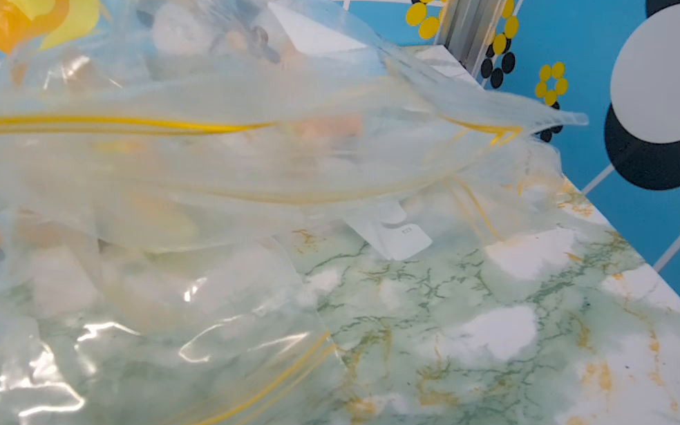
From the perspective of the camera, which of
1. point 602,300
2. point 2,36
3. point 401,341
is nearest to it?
point 2,36

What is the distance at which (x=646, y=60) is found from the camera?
356mm

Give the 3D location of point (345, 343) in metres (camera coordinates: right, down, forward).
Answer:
(0.001, 0.056, 0.215)

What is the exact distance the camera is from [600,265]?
0.936ft

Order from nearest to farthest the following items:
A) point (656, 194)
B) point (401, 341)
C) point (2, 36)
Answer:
1. point (2, 36)
2. point (401, 341)
3. point (656, 194)

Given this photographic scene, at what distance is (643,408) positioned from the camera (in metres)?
0.226

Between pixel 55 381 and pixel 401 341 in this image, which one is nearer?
pixel 55 381

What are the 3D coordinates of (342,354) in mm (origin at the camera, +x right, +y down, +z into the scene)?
(0, 60, 210)

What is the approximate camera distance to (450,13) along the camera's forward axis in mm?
487

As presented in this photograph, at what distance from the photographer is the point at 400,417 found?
196mm

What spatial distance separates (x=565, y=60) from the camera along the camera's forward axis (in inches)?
16.13

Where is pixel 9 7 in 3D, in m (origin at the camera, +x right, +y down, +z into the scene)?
(-0.133, -0.078, 0.168)

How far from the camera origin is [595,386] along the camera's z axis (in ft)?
0.751

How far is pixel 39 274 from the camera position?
0.200 meters

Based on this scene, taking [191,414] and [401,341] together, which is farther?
[401,341]

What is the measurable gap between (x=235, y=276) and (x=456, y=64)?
30.3 cm

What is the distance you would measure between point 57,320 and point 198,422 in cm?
7.9

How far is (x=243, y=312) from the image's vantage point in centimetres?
21.2

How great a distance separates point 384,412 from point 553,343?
0.093m

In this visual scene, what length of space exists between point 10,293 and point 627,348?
11.55 inches

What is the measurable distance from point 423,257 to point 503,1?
30.6 centimetres

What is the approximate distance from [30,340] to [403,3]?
1.388ft

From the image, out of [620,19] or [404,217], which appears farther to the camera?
[620,19]
